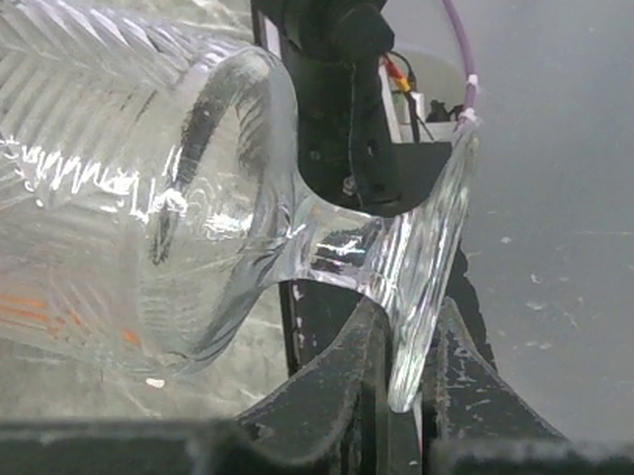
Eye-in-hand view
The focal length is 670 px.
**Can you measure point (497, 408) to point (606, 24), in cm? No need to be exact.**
Approximately 56 centimetres.

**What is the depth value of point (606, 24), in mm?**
Approximately 553 millimetres.

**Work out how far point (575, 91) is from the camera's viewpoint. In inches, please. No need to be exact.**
Approximately 20 inches.

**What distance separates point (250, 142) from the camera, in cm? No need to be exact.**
Approximately 11 centimetres.

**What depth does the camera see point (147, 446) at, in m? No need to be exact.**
Approximately 0.04 metres.

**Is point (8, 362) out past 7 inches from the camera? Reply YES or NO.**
YES.

